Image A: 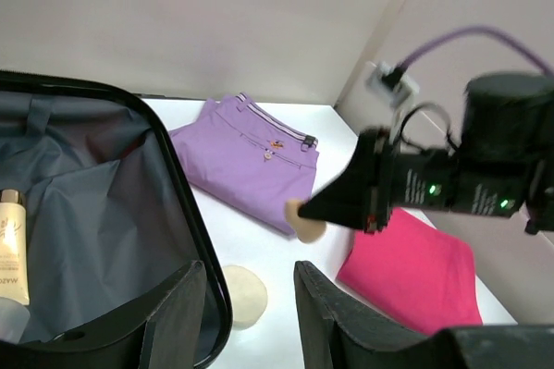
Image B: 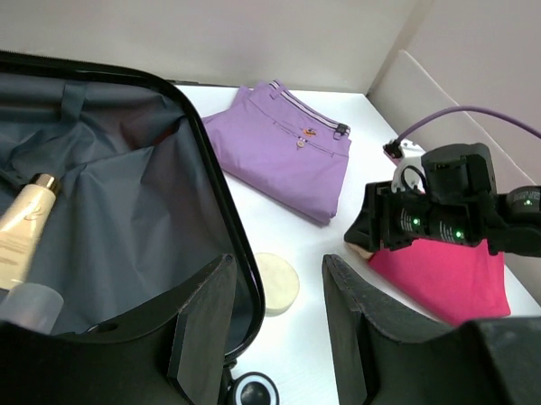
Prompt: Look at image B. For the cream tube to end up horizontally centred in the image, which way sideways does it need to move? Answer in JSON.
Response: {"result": "right"}

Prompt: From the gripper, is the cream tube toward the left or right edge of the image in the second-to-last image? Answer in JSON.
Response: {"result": "left"}

